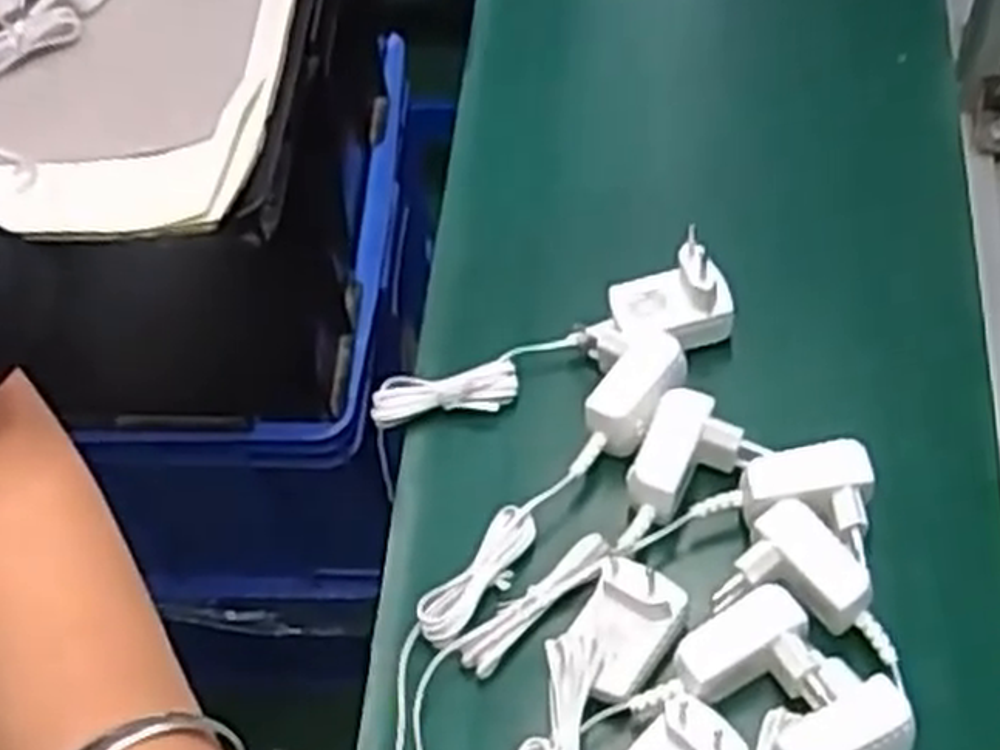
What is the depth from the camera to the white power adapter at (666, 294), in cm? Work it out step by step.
Edges: (621, 332), (713, 262)
True size across the line of sight ≈ 5.9 cm
Apparent size = sqrt((713 - 621)^2 + (332 - 262)^2) = 116 px
Focal length ≈ 1200 px
Depth = focal length * true size / apparent size = 1200 * 5.9 / 116 = 61.0 cm
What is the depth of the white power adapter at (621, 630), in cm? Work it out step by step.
Edges: (661, 573), (594, 697)
True size across the line of sight ≈ 6.2 cm
Apparent size = sqrt((661 - 594)^2 + (697 - 573)^2) = 141 px
Depth = focal length * true size / apparent size = 1200 * 6.2 / 141 = 52.8 cm
